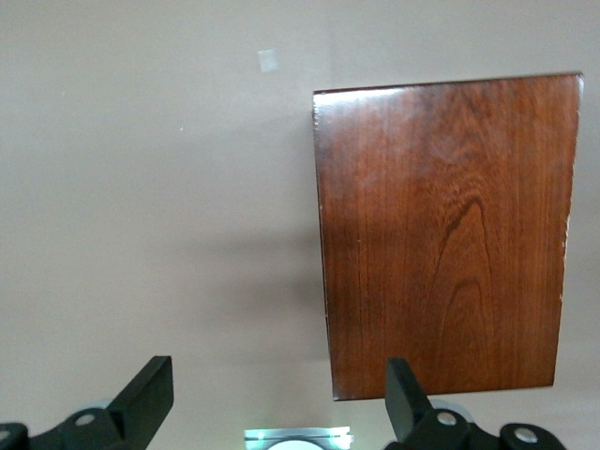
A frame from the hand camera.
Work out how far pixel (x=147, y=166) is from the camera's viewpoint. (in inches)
22.4 inches
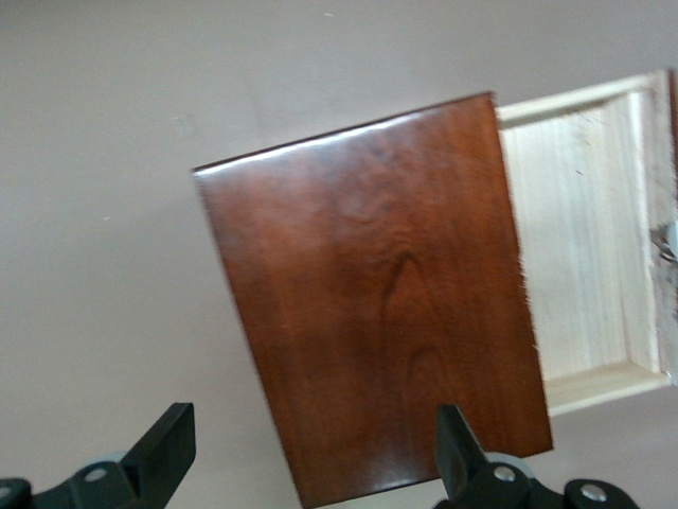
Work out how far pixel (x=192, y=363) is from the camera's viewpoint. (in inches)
23.4 inches
